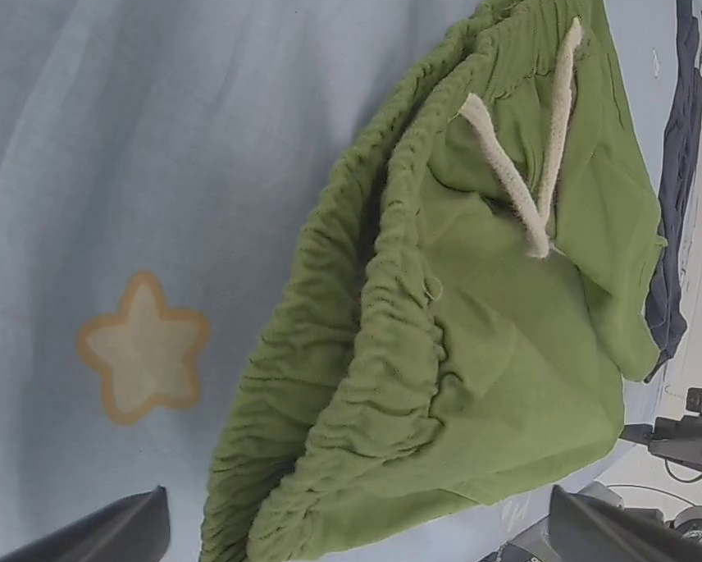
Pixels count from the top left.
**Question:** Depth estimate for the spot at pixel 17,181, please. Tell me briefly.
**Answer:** Roughly 3.0 inches.

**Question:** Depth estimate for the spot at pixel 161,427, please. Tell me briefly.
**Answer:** Roughly 4.2 inches.

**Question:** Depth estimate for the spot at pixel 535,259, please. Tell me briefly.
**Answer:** Roughly 7.1 inches.

